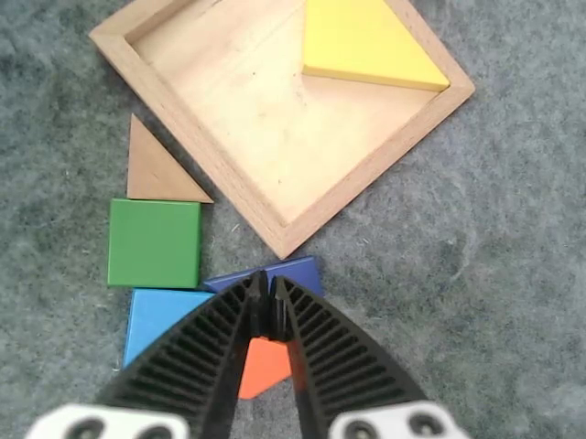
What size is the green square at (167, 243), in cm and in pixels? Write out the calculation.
Actual size ≈ 3.7 cm
Edges: (110, 242), (198, 245)
Apparent size = √((198 − 110)² + (245 − 242)²) = 88 px
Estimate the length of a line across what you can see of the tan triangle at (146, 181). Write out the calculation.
Actual size ≈ 2.5 cm
Edges: (129, 198), (173, 158)
Apparent size = √((173 − 129)² + (198 − 158)²) = 59 px
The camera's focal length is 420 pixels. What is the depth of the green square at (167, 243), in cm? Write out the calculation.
Depth = focal length × actual size ÷ apparent size = 420 × 3.7 ÷ 88 = 17.7 cm
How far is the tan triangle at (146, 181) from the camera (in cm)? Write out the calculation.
Depth = focal length × actual size ÷ apparent size = 420 × 2.5 ÷ 59 = 17.8 cm
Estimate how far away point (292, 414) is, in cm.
18.9
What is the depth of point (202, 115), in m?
0.191
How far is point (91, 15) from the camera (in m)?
0.193
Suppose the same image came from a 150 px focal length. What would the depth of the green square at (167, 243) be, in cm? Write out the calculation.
Depth = focal length × actual size ÷ apparent size = 150 × 3.7 ÷ 88 = 6.3 cm
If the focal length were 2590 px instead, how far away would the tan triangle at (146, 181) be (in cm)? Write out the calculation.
Depth = focal length × actual size ÷ apparent size = 2590 × 2.5 ÷ 59 = 109.7 cm
